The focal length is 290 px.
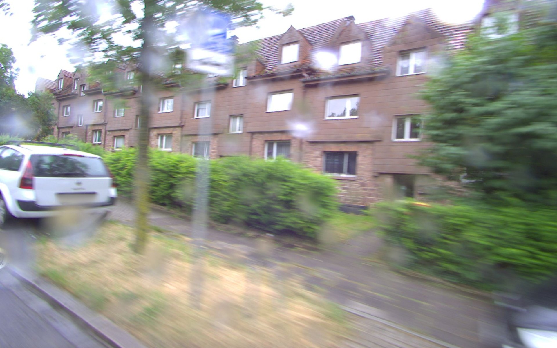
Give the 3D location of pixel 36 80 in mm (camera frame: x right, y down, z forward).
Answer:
(-29350, -11791, 34569)

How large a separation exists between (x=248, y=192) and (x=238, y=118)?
11.6m

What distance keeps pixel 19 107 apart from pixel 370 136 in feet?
81.0

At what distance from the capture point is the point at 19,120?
2350cm

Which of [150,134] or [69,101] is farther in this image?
[69,101]

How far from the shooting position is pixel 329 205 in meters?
6.19

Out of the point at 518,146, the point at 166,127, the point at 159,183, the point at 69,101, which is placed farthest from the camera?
the point at 69,101

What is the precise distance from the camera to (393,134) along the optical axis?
12.6 m

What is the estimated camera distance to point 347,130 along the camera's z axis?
13586 mm

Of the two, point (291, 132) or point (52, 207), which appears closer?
point (52, 207)

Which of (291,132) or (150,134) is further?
(291,132)

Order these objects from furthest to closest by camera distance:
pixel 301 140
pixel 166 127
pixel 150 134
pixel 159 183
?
pixel 166 127 > pixel 301 140 > pixel 159 183 > pixel 150 134

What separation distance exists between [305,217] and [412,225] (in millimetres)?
2114

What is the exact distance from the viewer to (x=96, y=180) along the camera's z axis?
18.1 ft

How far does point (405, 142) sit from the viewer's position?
12.3 meters

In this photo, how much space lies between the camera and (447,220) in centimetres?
481

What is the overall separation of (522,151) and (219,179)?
6253 millimetres

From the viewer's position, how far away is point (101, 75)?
3945 mm

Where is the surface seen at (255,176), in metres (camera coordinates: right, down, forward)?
(-0.55, -0.13, 6.54)

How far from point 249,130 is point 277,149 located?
1.95m

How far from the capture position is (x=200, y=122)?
741 inches

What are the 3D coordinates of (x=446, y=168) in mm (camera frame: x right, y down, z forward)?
(2673, -206, 4579)

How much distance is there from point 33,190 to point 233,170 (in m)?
3.60
